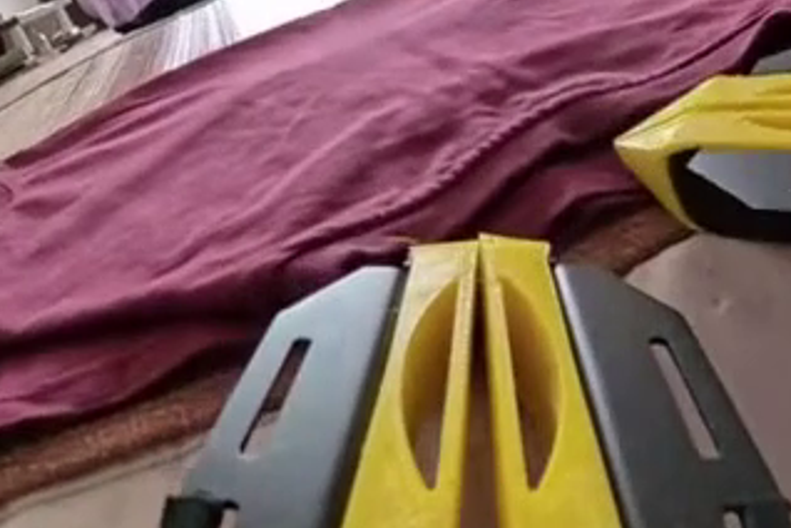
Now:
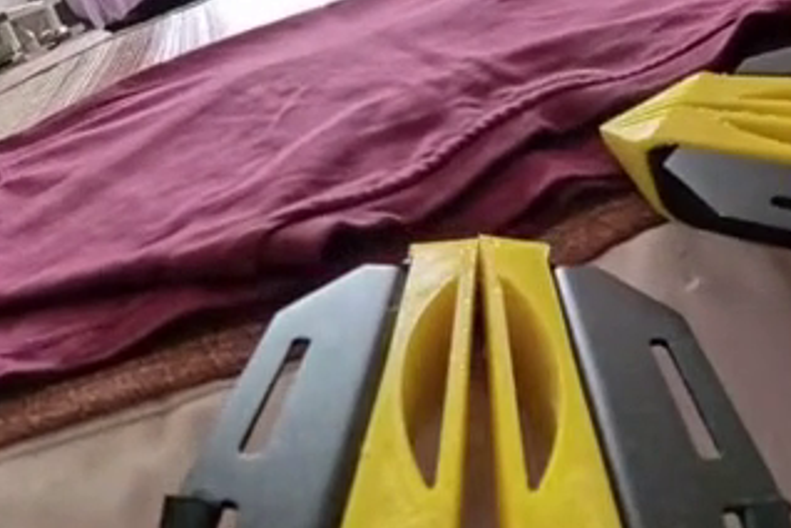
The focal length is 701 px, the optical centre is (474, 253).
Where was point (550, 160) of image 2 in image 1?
[570, 175]
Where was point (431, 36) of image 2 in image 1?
[443, 38]
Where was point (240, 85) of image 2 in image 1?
[250, 96]
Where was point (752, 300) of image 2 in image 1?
[781, 327]
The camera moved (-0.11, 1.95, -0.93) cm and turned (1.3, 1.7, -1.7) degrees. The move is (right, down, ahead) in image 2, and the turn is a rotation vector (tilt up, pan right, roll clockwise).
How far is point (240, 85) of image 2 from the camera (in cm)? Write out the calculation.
In image 1: (250, 96)
Lens distortion: too large to triangulate
Estimated depth ≈ 62.1 cm
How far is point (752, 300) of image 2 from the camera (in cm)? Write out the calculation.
In image 1: (781, 327)
Lens distortion: too large to triangulate
Estimated depth ≈ 27.0 cm
